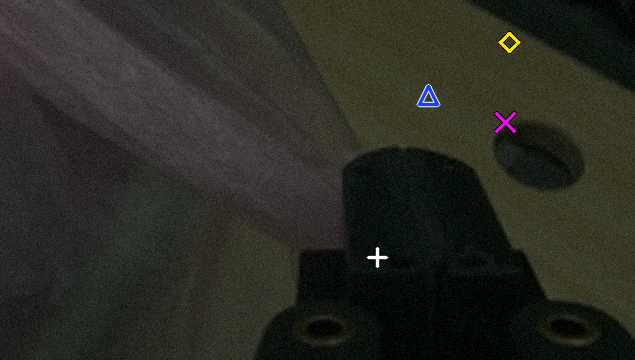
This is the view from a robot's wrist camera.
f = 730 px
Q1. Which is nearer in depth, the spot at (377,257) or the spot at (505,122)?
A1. The spot at (377,257)

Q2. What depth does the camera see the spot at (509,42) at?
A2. 446 mm

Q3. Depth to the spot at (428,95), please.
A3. 410 mm

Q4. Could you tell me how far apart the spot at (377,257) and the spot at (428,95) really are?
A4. 334 mm

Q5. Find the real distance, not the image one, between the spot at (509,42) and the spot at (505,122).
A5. 72 mm

